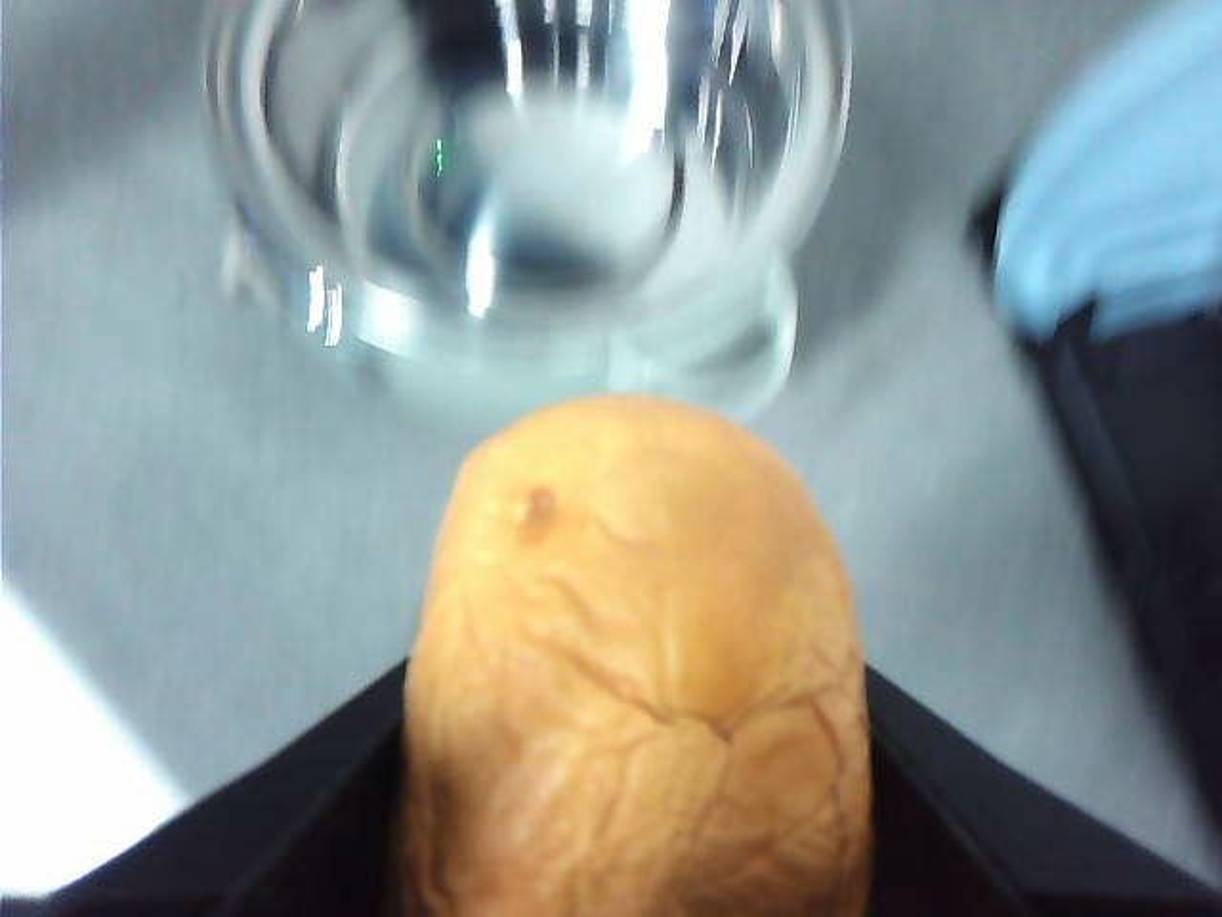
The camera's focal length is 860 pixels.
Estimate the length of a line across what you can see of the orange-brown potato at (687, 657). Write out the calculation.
Actual size ≈ 5.1 cm
Opposite edges: (415, 657), (862, 657)
Size in the image = 862 - 415 = 447 px
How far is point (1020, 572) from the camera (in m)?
0.425
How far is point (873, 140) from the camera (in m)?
0.467
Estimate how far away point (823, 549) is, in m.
0.105
